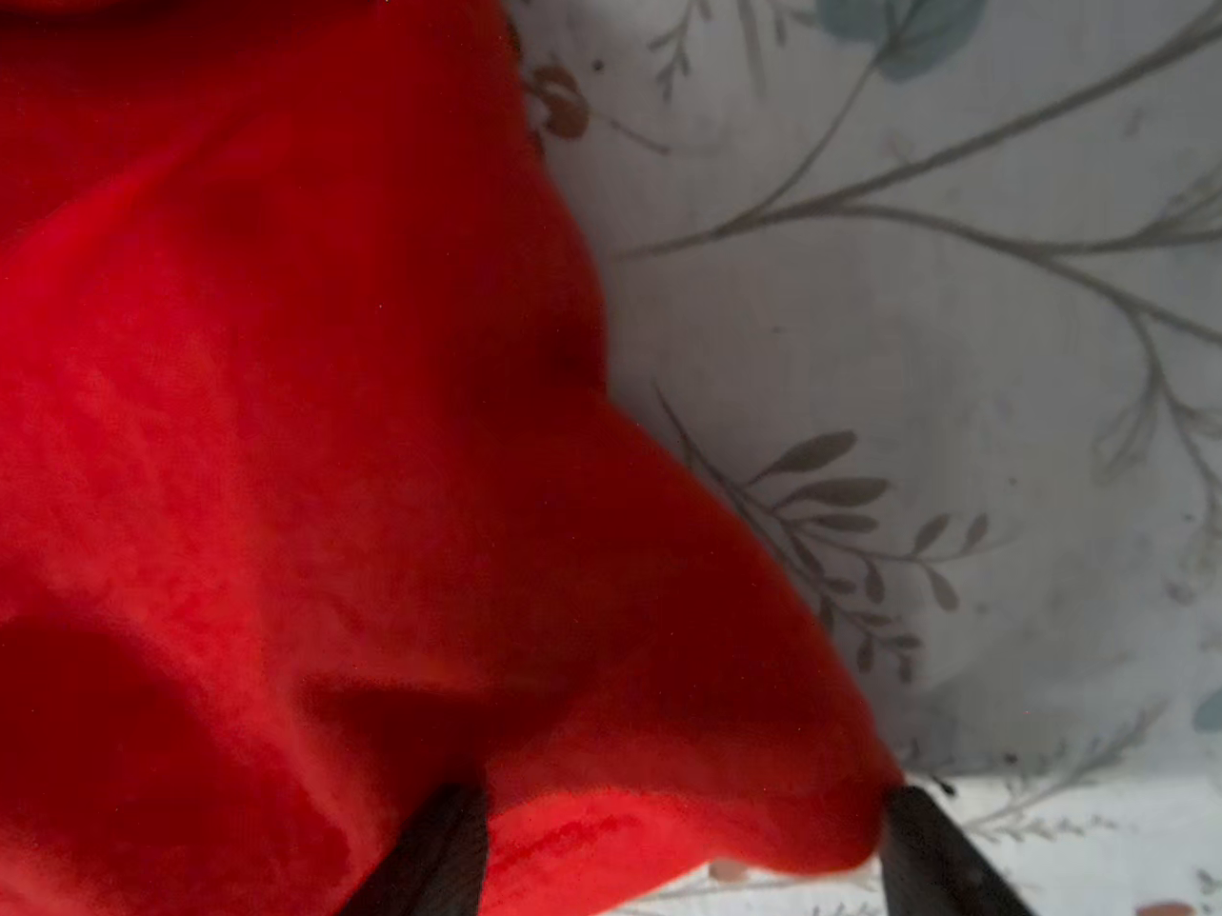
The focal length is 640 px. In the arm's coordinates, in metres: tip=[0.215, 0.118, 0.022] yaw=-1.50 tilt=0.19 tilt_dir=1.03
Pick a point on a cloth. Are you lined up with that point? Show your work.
Cloth: pixel (143, 452)
Spot straight below the gripper: (694, 749)
Error right in the picture: about -0.073 m
Error up in the picture: about 0.050 m
Picture right, in the arm's axes = (cos(yaw), sin(yaw)) = (cos(-1.50), sin(-1.50)) = (0.071, -0.997)
Picture up, in the arm's axes = (-sin(yaw), cos(yaw)) = (0.997, 0.071)
Move = error right * picture right + error up * picture up = -0.073 * (0.071, -0.997) + 0.050 * (0.997, 0.071) = (0.045, 0.076) m
New position = tip + move = (0.215, 0.118) + (0.045, 0.076) = (0.260, 0.194) m
Distance to move = sqrt(0.045^2 + 0.076^2) = 0.088 m
Lined up (within 0.02 m)? 0.088 >= 0.02, so no
